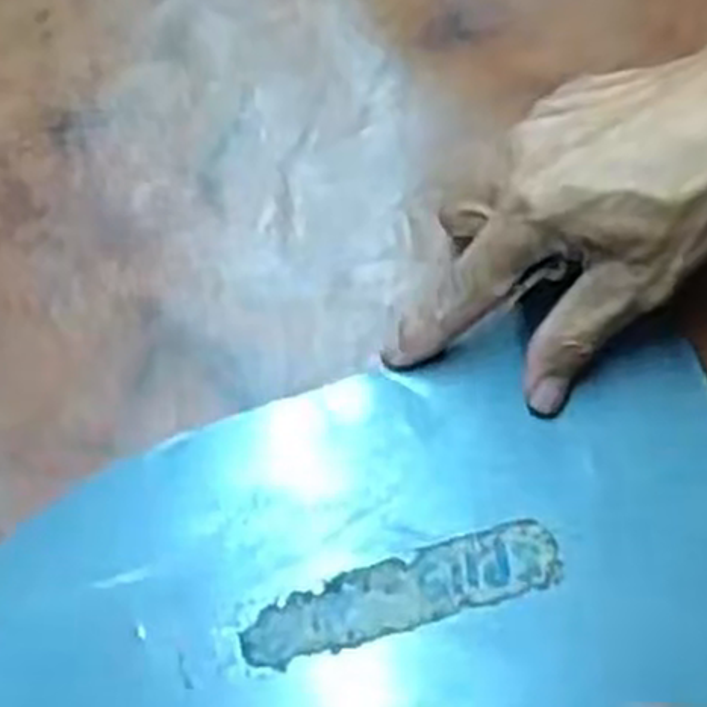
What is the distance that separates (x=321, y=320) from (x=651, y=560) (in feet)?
0.490

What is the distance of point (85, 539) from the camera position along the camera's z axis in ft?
1.392

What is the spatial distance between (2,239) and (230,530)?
0.157 metres

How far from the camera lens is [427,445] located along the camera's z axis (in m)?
0.428

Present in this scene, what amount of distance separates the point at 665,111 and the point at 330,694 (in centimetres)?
21.9

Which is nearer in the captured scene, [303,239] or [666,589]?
[666,589]

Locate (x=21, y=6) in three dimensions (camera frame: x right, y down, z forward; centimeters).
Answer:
(-15.3, -16.0, 53.1)

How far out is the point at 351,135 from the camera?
487 millimetres

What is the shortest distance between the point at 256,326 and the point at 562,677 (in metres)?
0.169

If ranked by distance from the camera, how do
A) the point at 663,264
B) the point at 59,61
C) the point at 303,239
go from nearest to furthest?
the point at 663,264, the point at 303,239, the point at 59,61

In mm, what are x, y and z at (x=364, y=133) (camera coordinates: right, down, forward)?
(4, -92, 485)

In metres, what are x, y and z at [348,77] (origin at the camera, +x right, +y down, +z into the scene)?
(-0.002, -0.119, 0.499)

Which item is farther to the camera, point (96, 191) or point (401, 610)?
point (96, 191)

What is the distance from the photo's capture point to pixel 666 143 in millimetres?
367

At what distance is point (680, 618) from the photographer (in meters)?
0.396

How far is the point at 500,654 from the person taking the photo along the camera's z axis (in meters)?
0.394

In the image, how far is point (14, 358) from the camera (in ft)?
1.495

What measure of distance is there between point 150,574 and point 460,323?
14.0 cm

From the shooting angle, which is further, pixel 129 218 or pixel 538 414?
pixel 129 218

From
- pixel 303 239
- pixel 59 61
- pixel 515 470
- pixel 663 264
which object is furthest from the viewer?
pixel 59 61

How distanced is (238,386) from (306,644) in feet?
0.325

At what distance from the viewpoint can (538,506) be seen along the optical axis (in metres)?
0.416

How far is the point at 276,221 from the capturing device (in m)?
0.473
